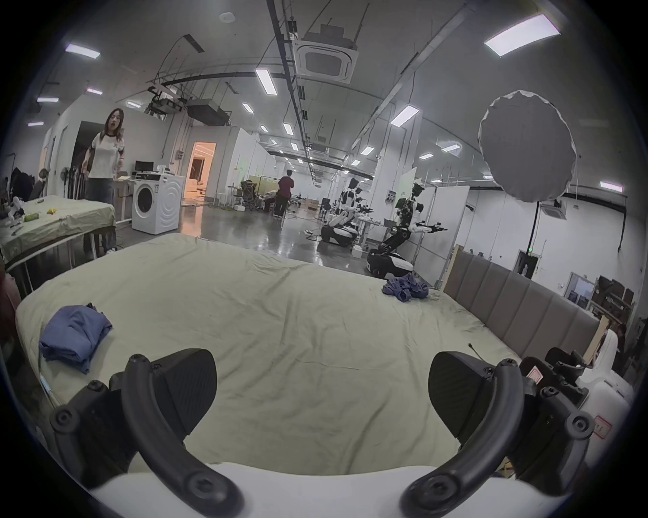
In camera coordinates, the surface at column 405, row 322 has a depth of 2 ft.
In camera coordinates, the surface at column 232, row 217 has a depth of 16 ft.
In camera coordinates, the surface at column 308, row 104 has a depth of 20 ft.
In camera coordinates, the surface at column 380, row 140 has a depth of 21 ft.
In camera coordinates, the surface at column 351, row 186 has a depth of 14 ft.
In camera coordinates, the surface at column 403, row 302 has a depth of 3 ft.
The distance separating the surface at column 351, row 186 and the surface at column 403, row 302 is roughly 13 ft.
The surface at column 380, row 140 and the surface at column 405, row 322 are 25 ft apart.
